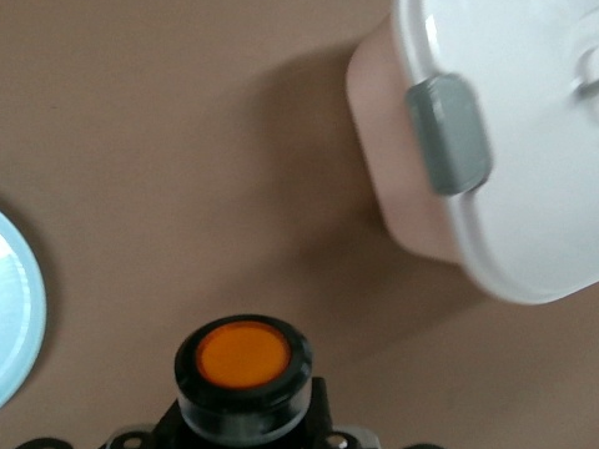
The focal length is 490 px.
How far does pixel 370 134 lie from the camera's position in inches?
14.96

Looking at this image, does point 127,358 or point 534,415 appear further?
point 534,415

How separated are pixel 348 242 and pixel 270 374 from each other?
12.20 inches

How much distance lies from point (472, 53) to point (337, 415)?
1.004 feet

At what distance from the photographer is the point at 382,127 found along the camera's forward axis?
1.148 ft

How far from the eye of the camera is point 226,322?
13.1 centimetres

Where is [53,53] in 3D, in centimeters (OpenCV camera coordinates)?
(-17.9, -12.5, 34.7)

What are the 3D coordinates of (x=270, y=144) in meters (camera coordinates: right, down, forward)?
(-0.024, -0.066, 0.398)

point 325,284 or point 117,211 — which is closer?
point 117,211

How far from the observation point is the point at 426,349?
1.460 feet

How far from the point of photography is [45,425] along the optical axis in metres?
0.345

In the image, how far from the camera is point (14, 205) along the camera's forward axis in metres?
0.339

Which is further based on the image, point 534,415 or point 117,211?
point 534,415

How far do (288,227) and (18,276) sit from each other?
0.205 metres

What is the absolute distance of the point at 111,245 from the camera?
360 mm

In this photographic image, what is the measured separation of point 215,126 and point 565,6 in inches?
9.80

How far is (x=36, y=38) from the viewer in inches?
13.52
